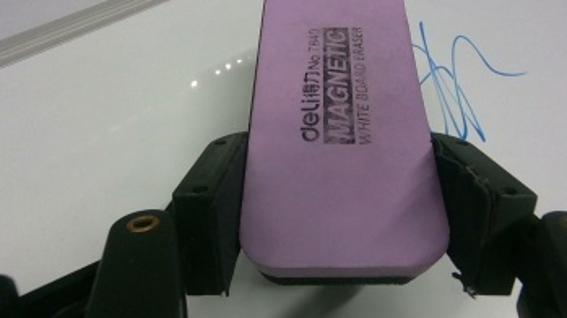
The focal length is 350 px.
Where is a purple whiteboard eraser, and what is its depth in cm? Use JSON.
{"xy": [345, 219], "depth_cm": 8.2}
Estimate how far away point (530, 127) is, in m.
0.169
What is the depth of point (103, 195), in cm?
13.6
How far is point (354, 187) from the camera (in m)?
0.086
